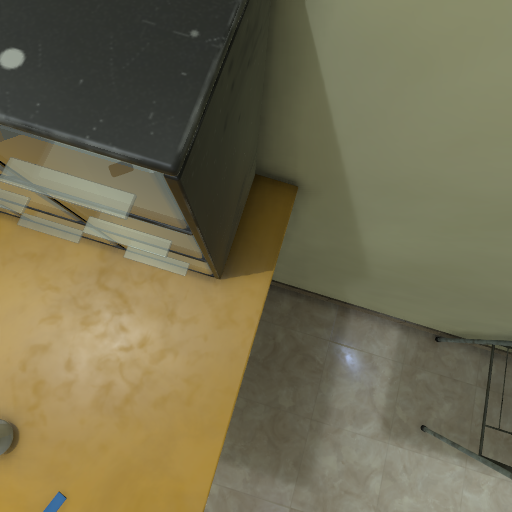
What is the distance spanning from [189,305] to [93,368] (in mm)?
137

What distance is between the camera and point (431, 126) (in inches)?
11.27

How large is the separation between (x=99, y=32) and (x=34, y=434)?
428mm

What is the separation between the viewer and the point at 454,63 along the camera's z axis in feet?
0.741

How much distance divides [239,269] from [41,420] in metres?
0.294

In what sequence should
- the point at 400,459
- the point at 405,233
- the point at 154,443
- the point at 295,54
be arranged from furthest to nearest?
the point at 400,459
the point at 405,233
the point at 154,443
the point at 295,54

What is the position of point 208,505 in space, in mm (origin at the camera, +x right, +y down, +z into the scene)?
(-169, 890, 1148)

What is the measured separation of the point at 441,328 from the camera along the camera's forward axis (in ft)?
3.926

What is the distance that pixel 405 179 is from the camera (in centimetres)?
37.3

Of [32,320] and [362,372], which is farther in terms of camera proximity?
[362,372]

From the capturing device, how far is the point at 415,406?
1.254m

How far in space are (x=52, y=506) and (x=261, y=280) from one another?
0.347m

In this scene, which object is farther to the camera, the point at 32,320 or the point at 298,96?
the point at 32,320

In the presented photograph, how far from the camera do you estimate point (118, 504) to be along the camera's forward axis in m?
0.363

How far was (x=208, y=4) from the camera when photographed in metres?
0.152

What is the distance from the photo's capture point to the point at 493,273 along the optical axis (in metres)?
0.560

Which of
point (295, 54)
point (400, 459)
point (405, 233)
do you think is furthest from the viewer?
point (400, 459)

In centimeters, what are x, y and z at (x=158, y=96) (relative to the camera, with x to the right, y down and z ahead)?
(-4.2, -6.9, 14.0)

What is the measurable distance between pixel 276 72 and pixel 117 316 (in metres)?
0.332

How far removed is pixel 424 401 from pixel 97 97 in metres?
1.481

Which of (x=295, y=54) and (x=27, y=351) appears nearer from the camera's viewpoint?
(x=295, y=54)

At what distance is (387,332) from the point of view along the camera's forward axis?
1312 mm

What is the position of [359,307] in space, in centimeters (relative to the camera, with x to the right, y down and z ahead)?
(40.3, 20.1, 125.4)
